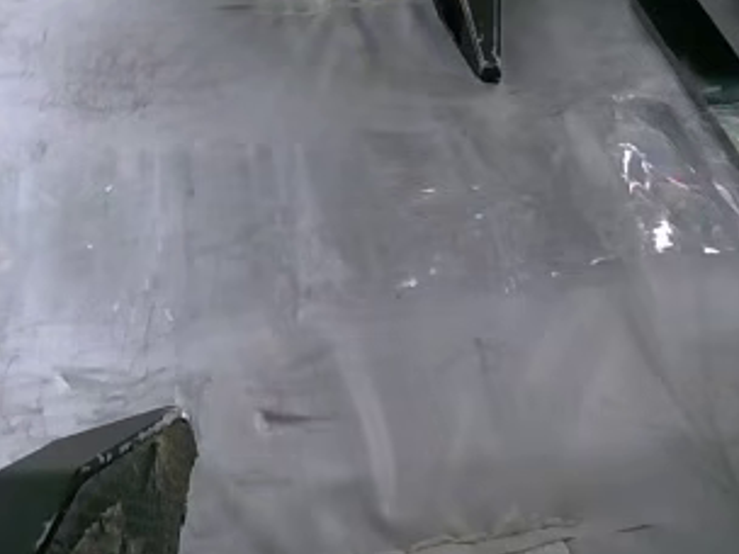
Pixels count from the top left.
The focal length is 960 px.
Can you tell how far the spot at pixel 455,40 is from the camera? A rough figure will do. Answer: That's 6 in.
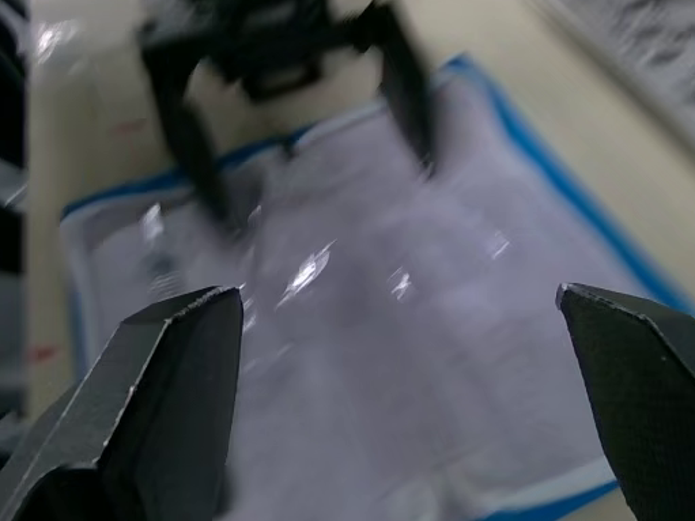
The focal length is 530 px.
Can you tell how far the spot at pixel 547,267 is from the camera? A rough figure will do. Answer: That's 7 in.
